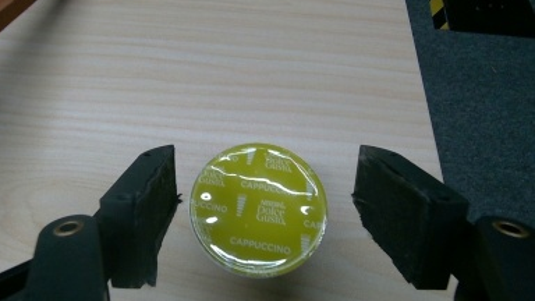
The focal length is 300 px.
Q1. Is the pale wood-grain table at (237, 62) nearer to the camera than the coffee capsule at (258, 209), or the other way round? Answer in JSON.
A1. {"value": "coffee capsule"}

